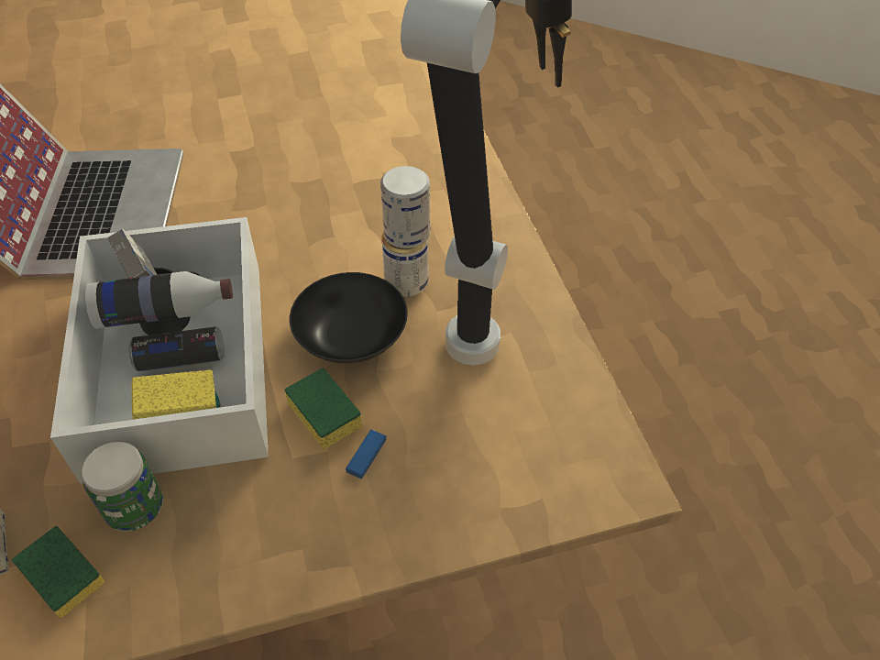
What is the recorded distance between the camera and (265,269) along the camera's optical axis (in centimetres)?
144.2

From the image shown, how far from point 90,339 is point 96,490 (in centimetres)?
30.7

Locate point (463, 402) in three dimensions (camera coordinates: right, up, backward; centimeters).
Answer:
(3.5, -11.0, -126.2)

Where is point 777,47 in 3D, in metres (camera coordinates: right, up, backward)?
(1.240, 1.038, -3.076)

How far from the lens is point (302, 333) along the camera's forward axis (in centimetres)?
131.5

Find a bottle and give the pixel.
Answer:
(151, 298)

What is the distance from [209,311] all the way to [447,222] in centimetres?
44.9

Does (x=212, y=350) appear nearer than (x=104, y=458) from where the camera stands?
No

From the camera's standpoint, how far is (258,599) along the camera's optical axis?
3.496 feet

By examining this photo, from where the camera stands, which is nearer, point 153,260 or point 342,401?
point 342,401

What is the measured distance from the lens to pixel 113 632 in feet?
3.407

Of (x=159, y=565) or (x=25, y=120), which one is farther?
(x=25, y=120)

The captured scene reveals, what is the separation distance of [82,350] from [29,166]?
489mm

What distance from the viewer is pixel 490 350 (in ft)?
4.231

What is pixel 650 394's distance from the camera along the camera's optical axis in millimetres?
2175

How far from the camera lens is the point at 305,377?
124.7 cm

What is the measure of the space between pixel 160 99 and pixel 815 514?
1735 mm

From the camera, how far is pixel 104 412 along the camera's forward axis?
4.086 feet

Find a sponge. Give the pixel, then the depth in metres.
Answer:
(58,571), 1.060 metres
